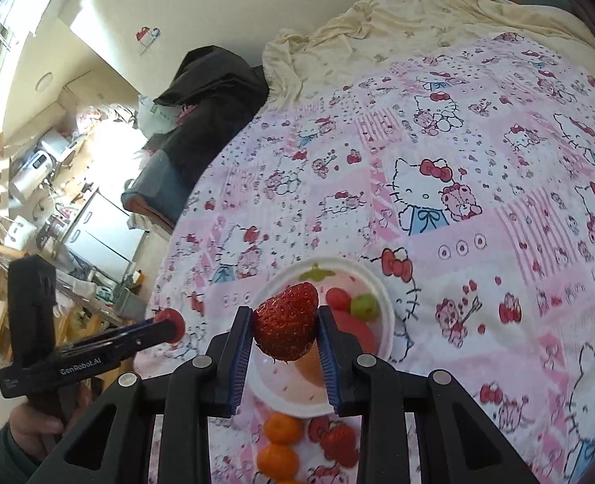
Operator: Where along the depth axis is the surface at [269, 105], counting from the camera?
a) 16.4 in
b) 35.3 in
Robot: b)
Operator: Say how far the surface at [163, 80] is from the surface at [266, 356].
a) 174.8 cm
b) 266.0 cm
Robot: a)
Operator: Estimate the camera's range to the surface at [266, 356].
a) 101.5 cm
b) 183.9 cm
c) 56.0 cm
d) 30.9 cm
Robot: d)
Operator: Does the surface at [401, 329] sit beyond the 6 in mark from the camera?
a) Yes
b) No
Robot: a)
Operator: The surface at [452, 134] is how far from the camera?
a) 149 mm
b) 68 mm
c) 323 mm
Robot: c)
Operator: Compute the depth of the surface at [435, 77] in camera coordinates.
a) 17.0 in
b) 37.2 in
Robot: a)
